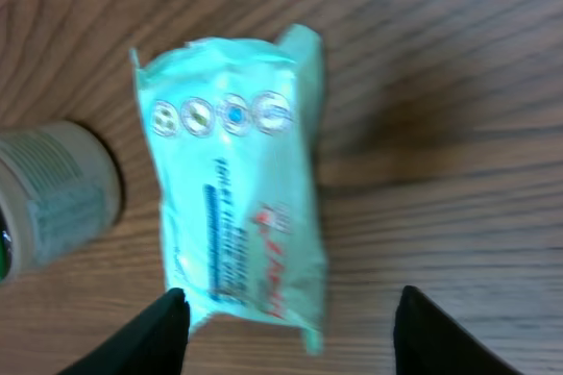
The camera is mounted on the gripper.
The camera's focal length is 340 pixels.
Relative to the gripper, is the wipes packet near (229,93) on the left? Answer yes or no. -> Yes
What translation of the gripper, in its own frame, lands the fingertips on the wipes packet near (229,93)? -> 0.6 in to the left; 2.0 in up; 1.9 in forward
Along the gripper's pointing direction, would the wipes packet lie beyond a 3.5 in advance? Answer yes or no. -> No
